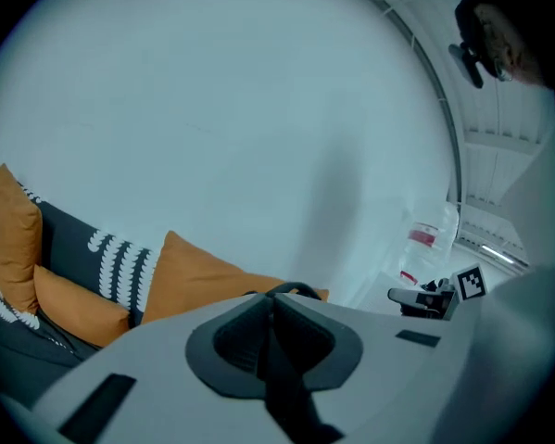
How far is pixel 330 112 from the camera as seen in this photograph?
15.54 inches

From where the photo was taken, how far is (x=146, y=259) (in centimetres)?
30.0

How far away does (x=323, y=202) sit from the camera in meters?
0.485

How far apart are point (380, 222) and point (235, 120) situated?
0.781 meters

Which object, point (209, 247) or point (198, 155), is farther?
point (209, 247)

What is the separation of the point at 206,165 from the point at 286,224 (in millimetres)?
298

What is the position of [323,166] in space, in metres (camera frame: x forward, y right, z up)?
(0.445, 0.157, 0.187)

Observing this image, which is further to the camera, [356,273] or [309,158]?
[356,273]

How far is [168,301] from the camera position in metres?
0.246

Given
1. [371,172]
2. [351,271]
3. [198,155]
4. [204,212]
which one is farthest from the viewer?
[351,271]

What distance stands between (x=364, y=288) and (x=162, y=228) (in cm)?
102.7

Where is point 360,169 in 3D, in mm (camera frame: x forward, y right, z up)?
(505, 337, 214)

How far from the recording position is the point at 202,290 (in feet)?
0.883

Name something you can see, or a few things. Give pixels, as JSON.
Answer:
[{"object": "black strap", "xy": [289, 400]}]

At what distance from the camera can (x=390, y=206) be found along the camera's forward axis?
2.135 feet

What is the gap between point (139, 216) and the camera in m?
0.289

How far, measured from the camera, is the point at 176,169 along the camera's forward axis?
0.299 meters

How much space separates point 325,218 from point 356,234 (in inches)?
8.53
